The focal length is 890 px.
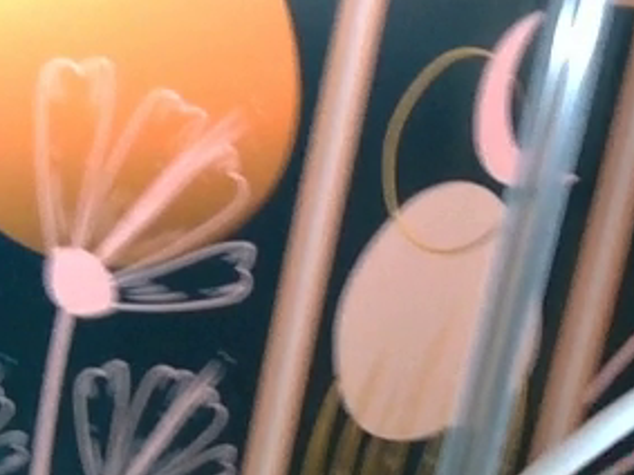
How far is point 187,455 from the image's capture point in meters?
0.677

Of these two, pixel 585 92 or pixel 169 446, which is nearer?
pixel 169 446

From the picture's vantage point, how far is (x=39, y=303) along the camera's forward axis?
575 mm

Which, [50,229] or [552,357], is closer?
[50,229]

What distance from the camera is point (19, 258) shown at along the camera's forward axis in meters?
0.561

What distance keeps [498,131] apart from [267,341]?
0.304 meters

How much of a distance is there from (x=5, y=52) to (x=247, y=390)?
312mm

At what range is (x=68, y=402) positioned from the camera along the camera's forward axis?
1.980ft

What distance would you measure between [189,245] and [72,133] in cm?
11.8

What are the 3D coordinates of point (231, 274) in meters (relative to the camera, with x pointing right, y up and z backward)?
(-0.063, -0.029, -0.668)

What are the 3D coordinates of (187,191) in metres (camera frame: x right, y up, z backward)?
(-0.090, 0.031, -0.630)

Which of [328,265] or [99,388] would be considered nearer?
[99,388]

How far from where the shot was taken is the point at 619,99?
817mm

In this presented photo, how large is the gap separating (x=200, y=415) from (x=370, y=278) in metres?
0.190

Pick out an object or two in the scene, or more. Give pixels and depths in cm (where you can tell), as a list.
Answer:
- painted wall panels (106, 50): 56.9 cm
- white cable (610, 426)

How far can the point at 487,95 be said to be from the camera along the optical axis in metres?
0.809

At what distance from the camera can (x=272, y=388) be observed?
71.7cm

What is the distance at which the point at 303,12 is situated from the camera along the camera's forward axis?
659 millimetres
